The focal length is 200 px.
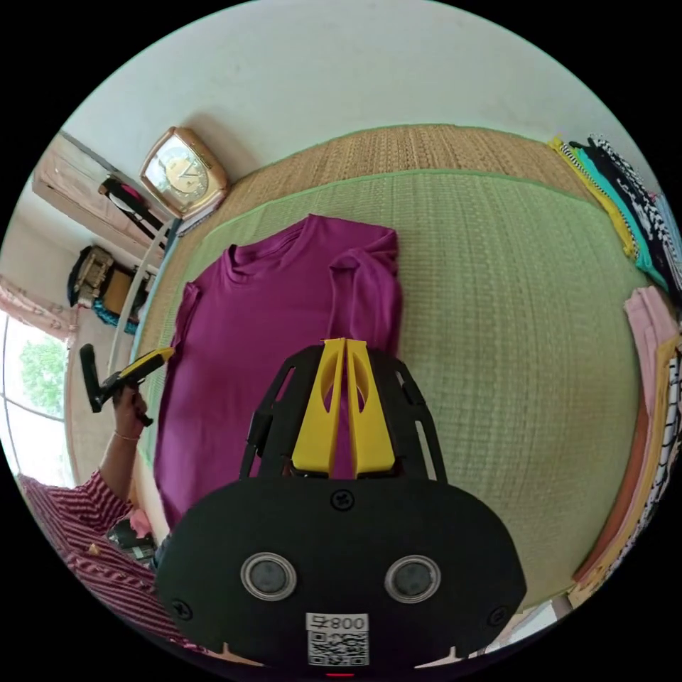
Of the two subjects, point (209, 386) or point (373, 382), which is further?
point (209, 386)

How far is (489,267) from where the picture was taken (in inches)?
7.89

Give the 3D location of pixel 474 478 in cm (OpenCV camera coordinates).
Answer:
(14.0, 14.0, 15.5)

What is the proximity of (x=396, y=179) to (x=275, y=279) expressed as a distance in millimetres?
289

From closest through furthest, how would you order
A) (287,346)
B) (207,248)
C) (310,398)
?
(310,398), (287,346), (207,248)

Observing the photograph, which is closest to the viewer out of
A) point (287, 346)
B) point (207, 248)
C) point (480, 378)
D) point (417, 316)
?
point (480, 378)

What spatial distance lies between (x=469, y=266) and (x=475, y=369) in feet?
0.43

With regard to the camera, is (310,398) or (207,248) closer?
(310,398)

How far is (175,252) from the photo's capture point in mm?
606

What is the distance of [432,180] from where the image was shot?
25.5cm

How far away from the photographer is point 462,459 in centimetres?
16.6

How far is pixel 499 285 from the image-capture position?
0.630ft

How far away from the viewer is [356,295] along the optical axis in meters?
0.23

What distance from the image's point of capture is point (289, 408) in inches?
3.00

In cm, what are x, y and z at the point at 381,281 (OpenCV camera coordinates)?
(4.6, -7.9, 22.9)

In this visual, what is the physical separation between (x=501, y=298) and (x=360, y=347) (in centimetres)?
20.5

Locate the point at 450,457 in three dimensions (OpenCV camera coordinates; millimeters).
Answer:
(113, 116, 171)

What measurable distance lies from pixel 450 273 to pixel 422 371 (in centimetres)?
12.8

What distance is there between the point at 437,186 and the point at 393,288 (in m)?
0.23

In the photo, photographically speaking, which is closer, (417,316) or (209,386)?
(417,316)

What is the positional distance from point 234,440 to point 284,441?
274 mm

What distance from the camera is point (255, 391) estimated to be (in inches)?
10.68

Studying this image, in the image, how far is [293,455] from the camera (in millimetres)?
61
